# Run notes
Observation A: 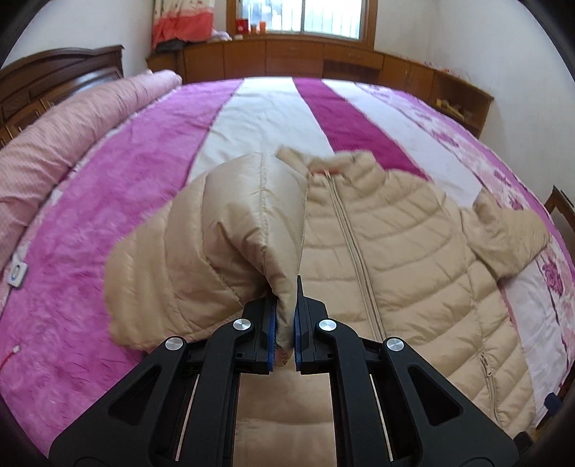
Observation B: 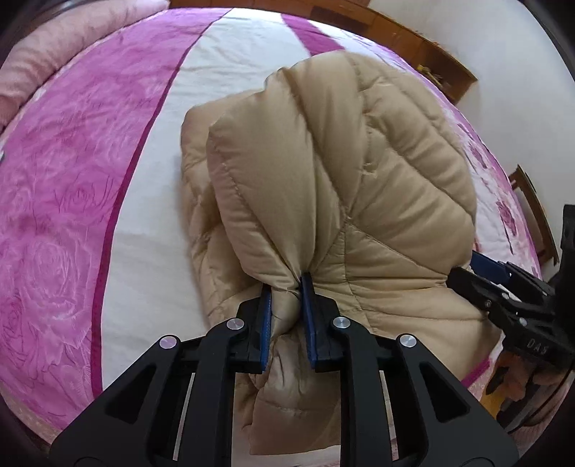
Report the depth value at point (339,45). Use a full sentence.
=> The camera is separated from point (339,45) by 0.573 m.
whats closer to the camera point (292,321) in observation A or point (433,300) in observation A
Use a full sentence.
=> From the camera's viewpoint, the closer of point (292,321) in observation A and point (433,300) in observation A is point (292,321) in observation A.
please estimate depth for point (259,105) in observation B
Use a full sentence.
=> Looking through the camera, point (259,105) in observation B is about 0.086 m away.
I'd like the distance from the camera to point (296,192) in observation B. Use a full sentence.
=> From the lens, point (296,192) in observation B is about 0.093 m away.
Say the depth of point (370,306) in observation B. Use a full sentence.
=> Point (370,306) in observation B sits 0.104 m from the camera.
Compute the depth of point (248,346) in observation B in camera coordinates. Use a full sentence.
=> The picture puts point (248,346) in observation B at a depth of 0.068 m.
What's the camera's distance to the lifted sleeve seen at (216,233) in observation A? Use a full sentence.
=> In camera coordinates, the lifted sleeve seen at (216,233) in observation A has a depth of 0.096 m.
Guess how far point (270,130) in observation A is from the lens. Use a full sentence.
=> The estimated depth of point (270,130) in observation A from the camera is 0.479 m.
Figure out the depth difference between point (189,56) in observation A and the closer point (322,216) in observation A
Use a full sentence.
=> Along the optical axis, point (189,56) in observation A lies beyond point (322,216) in observation A by 1.101 m.
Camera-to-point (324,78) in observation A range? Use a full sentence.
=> From where the picture was taken, point (324,78) in observation A is about 1.703 m away.
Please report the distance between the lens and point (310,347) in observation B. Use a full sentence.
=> The estimated depth of point (310,347) in observation B from the camera is 0.068 m.
